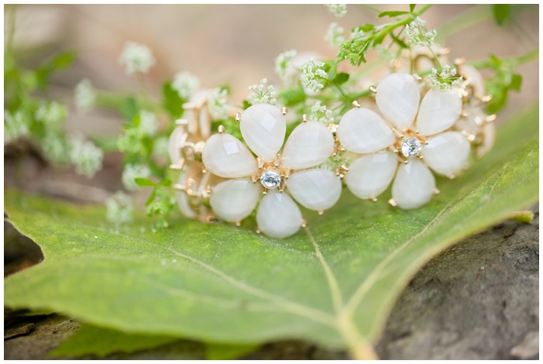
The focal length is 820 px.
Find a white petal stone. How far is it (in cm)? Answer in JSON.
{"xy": [399, 99], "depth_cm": 18.0}
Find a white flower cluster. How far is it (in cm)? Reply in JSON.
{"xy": [85, 156], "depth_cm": 22.1}
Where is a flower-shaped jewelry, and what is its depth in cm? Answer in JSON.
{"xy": [271, 170], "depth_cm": 18.0}
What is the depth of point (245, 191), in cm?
18.4
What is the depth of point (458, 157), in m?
0.190
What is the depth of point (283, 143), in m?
0.181
